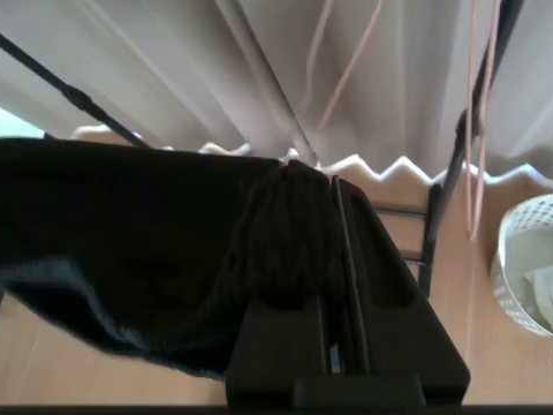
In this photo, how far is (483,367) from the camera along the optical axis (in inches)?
43.83

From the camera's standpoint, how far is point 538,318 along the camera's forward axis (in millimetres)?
1053

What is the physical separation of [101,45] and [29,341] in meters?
1.425

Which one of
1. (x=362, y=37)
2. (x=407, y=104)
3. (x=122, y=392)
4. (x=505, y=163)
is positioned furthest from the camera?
(x=122, y=392)

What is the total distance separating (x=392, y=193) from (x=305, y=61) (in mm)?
681

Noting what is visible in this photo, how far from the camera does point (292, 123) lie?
112.4 cm

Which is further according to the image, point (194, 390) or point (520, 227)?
point (194, 390)

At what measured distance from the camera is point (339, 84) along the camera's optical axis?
3.102ft

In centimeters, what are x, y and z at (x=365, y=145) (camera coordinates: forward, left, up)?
(123.2, -30.2, 20.6)

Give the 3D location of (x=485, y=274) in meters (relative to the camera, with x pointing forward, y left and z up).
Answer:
(1.196, -0.698, -0.225)

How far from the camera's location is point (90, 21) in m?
0.859

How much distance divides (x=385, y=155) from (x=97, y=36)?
93.9 centimetres

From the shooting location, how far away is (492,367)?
110.6cm

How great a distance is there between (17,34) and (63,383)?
4.393ft

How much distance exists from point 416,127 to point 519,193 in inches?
19.33

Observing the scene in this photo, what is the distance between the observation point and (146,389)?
56.98 inches

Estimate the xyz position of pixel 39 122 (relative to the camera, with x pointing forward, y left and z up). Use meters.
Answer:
(1.601, 0.989, 0.355)

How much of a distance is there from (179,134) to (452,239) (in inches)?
41.02

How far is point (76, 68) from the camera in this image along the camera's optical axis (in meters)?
1.059

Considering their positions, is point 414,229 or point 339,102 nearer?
point 339,102

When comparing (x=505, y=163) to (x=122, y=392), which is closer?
(x=505, y=163)

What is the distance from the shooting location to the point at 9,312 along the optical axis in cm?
174.0

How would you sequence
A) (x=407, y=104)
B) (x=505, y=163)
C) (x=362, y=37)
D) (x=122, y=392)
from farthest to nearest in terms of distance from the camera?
(x=122, y=392) > (x=505, y=163) > (x=407, y=104) > (x=362, y=37)
